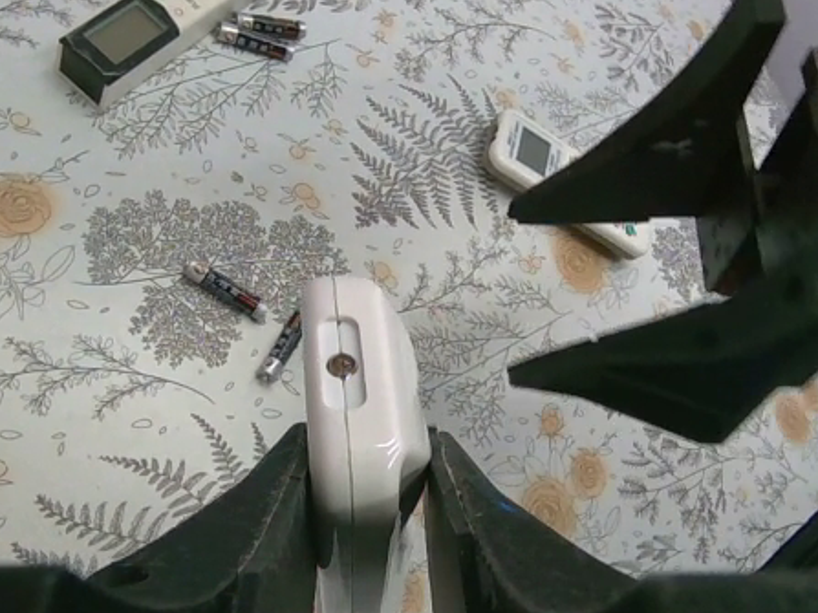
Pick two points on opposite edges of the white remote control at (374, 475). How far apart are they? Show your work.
Physical size ≈ 1.9 cm
Edge pixels: (310, 480), (425, 472)
Size in the image = √((425 − 310)² + (480 − 472)²) = 115 px
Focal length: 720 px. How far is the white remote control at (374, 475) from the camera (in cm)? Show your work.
Distance = focal length × physical size ÷ size in the image = 720 × 1.9 ÷ 115 = 11.9 cm
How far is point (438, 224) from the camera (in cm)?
42.6
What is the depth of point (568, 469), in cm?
41.8
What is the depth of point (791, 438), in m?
0.530
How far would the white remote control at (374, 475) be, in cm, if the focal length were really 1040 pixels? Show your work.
Distance = focal length × physical size ÷ size in the image = 1040 × 1.9 ÷ 115 = 17.2 cm
